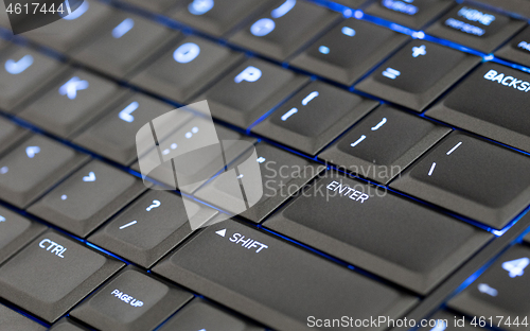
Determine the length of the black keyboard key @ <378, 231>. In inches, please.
1.5 in end to end.

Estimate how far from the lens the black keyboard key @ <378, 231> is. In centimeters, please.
19.0 cm.

